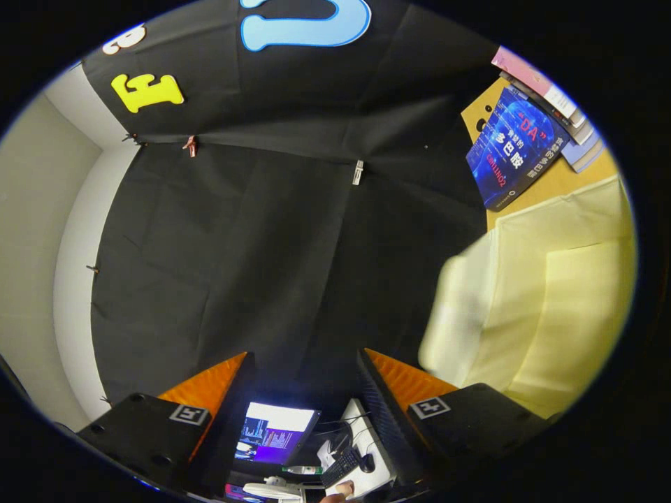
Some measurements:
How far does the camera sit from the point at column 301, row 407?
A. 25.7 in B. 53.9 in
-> A
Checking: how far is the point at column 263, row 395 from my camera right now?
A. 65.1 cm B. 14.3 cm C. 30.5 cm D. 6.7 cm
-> A
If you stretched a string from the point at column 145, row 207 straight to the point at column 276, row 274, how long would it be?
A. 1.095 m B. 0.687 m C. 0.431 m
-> B
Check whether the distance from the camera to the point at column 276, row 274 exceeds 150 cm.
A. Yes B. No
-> B
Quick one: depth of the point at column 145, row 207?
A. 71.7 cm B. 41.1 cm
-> A
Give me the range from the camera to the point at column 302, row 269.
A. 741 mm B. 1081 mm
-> A
